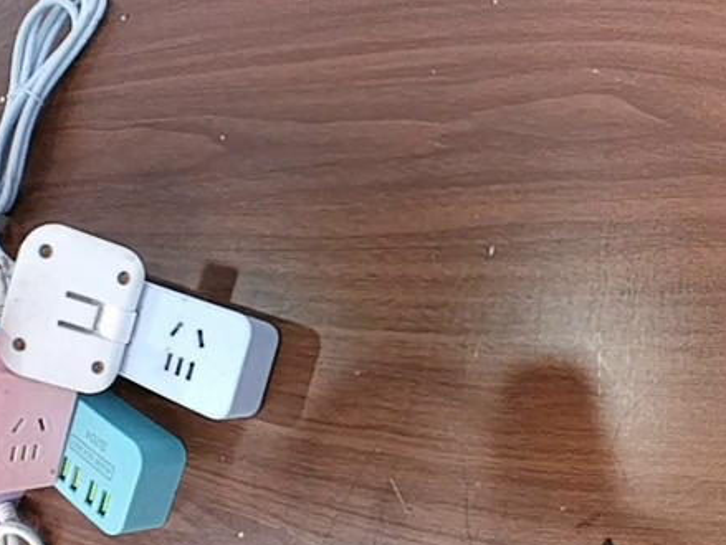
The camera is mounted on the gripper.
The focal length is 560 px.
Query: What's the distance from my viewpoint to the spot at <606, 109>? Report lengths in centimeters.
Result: 21.0 cm, roughly.
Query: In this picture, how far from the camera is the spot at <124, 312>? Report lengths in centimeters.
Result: Around 22.7 cm.
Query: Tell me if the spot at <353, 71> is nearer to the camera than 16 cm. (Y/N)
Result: N.
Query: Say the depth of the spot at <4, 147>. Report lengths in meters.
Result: Estimated at 0.324 m.
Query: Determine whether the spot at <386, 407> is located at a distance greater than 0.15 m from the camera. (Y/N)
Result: Y.
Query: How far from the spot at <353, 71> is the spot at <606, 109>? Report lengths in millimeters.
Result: My estimate is 118 mm.
